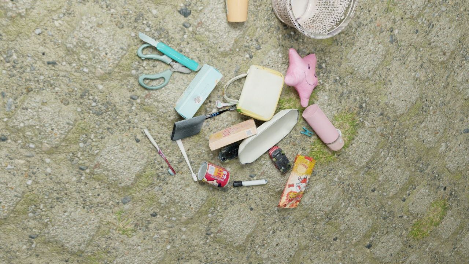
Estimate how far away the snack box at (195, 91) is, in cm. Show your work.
Edges: (215, 68), (180, 115)
Real size across the view ≈ 17.9 cm
Size in pixels = √((215 − 180)² + (115 − 68)²) = 59 px
Focal length ≈ 340 px
Distance = focal length × real size / size in pixels = 340 × 17.9 / 59 = 103.2 cm
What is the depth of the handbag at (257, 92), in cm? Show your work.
Edges: (224, 85), (278, 102)
Real size across the view ≈ 18.3 cm
Size in pixels = √((278 − 224)² + (102 − 85)²) = 57 px
Distance = focal length × real size / size in pixels = 340 × 18.3 / 57 = 109.2 cm
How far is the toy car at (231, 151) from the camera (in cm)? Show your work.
Edges: (219, 151), (241, 141)
Real size across the view ≈ 8.3 cm
Size in pixels = √((241 − 219)² + (151 − 141)²) = 24 px
Distance = focal length × real size / size in pixels = 340 × 8.3 / 24 = 117.6 cm
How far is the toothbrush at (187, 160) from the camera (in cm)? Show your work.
Edges: (178, 139), (196, 181)
Real size across the view ≈ 14.9 cm
Size in pixels = √((196 − 178)² + (181 − 139)²) = 46 px
Distance = focal length × real size / size in pixels = 340 × 14.9 / 46 = 110.1 cm
